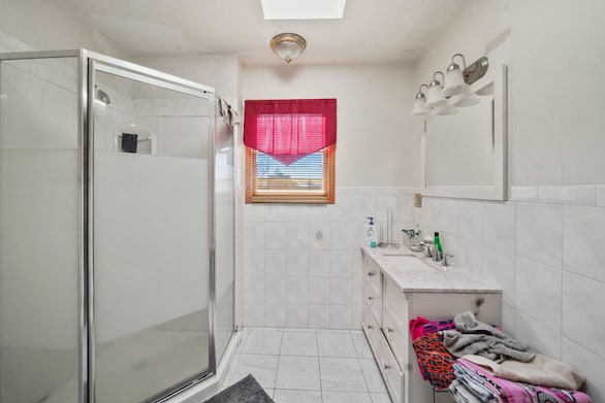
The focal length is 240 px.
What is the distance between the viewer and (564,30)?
906mm

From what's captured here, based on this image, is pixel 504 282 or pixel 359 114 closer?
pixel 504 282

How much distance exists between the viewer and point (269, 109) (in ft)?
6.92

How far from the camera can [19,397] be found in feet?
3.75

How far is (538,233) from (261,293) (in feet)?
6.25

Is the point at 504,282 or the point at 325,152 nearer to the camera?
the point at 504,282

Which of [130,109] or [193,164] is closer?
[130,109]

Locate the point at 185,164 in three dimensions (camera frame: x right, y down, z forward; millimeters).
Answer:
(-678, -217, 1380)

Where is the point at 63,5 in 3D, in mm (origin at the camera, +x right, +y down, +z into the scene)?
(-1441, -1183, 1399)

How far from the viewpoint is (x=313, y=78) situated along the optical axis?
2.14 meters

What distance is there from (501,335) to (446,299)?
0.23m

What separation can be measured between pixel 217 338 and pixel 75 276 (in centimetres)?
89

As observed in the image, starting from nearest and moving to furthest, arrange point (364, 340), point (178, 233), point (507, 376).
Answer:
point (507, 376)
point (178, 233)
point (364, 340)

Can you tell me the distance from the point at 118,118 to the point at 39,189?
483 mm

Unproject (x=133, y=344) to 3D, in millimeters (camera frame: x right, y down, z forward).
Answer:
(-869, 734, 1249)

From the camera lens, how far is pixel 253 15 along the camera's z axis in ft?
5.03

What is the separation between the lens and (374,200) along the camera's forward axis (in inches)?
85.4

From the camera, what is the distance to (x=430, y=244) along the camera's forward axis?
178cm

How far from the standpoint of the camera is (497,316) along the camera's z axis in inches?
47.5

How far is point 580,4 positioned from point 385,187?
1.45 m

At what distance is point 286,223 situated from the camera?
218 centimetres

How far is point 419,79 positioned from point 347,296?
1.96m

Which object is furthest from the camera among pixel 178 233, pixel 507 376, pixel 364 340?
pixel 364 340
